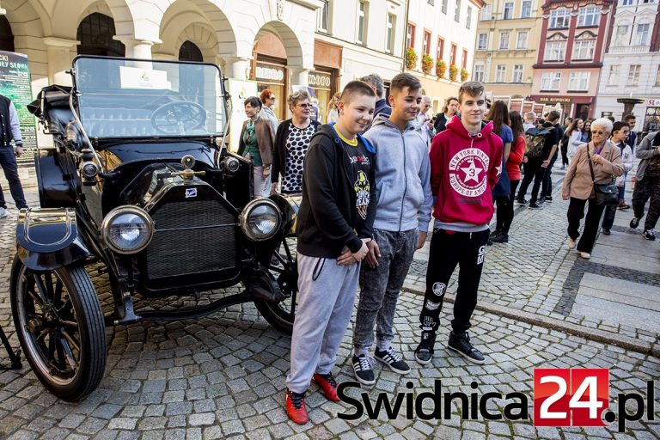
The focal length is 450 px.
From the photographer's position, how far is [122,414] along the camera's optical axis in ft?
8.72

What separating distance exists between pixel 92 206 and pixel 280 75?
13.5 m

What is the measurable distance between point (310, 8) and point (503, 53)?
41589mm

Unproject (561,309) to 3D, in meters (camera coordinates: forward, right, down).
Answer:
(4.43, 2.28, 0.89)

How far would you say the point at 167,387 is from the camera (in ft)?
9.62

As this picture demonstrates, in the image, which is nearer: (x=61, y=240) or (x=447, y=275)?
(x=61, y=240)

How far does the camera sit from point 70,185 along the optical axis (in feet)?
14.1

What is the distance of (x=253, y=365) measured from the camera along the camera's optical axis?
10.6ft

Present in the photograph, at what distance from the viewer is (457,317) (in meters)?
3.52

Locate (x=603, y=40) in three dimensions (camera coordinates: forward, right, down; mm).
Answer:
(43938, 26746, -17509)

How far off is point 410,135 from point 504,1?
179 feet

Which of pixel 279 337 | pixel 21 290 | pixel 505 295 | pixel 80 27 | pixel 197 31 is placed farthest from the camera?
pixel 197 31

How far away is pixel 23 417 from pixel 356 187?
2.34 metres

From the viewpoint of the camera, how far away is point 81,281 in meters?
2.62

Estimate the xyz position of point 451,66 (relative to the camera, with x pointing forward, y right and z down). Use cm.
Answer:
(3006, 813, -1026)

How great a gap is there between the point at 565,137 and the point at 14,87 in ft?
47.7

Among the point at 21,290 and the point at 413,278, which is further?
the point at 413,278

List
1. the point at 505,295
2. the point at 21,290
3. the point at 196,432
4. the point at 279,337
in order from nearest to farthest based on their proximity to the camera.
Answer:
the point at 196,432 → the point at 21,290 → the point at 279,337 → the point at 505,295

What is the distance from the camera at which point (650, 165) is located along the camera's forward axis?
23.1 ft

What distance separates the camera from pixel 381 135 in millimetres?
2916

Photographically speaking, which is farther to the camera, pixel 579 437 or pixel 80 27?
pixel 80 27

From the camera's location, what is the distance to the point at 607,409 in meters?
2.92

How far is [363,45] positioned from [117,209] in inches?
756
